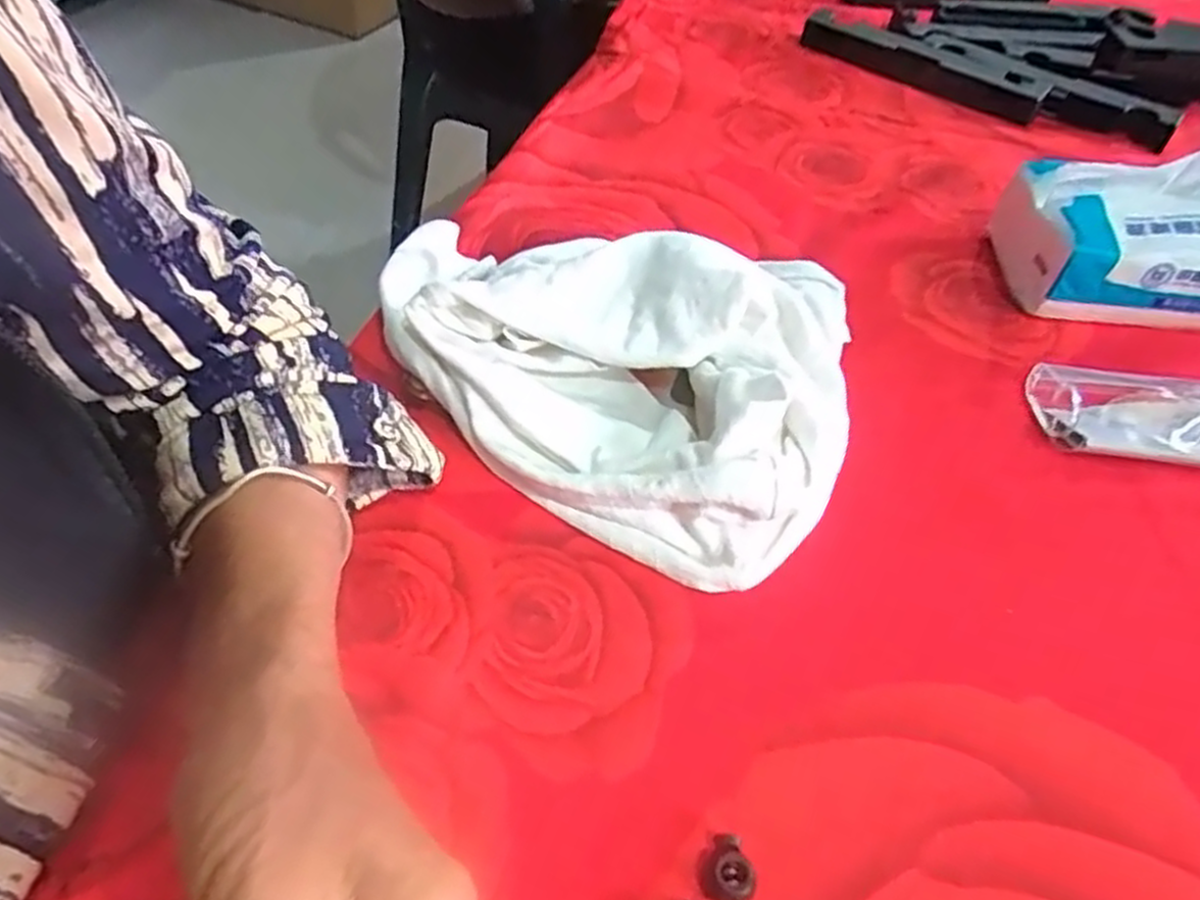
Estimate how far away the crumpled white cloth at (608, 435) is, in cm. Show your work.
Edge pixels: (383, 335), (848, 335)
True size: about 21.5 cm
Size in the image = 848 - 383 = 465 px
Focal length: about 800 px
Distance from the camera = focal length * true size / size in the image = 800 * 21.5 / 465 = 37.0 cm
